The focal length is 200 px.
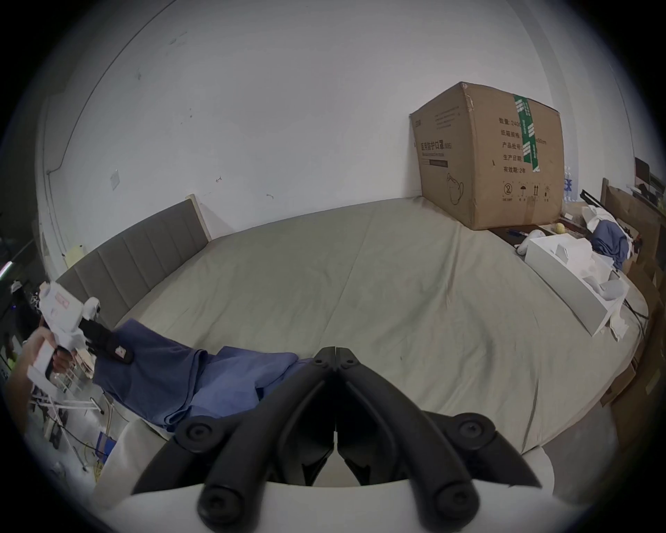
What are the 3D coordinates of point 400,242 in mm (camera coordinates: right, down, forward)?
(206, -74, 575)

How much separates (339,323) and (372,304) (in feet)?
0.25

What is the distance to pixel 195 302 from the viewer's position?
0.52 meters

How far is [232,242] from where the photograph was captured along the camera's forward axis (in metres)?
1.04

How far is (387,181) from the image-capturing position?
107.0 centimetres

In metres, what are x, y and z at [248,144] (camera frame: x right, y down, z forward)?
(-0.517, -0.755, 1.000)

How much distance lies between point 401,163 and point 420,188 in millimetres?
195

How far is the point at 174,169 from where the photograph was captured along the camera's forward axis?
3.494ft

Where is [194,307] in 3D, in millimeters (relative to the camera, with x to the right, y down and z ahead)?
(-420, 123, 500)

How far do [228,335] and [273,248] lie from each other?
453mm

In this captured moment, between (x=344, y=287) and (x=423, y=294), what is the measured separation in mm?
170

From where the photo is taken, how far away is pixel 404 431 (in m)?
0.04

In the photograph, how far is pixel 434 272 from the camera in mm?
410

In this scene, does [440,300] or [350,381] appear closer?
[350,381]

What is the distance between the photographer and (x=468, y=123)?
15.65 inches

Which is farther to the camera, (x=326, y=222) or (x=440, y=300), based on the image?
(x=326, y=222)

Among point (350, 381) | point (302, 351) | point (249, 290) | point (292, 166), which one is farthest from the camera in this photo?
point (292, 166)

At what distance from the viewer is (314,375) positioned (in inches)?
3.07

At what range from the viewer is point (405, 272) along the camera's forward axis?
1.439 ft

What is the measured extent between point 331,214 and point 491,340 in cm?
92.2

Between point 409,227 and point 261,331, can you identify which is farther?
point 409,227

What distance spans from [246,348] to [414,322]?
310 mm

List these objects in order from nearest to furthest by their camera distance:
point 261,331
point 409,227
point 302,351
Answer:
point 302,351
point 261,331
point 409,227
